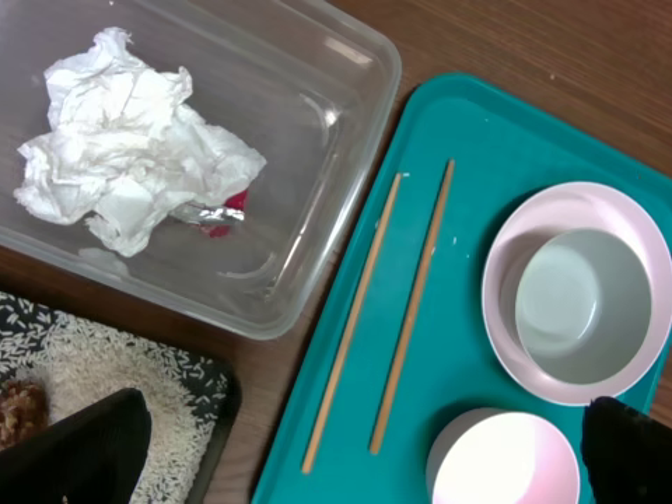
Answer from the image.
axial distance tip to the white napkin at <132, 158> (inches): 8
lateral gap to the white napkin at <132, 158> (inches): left by 6
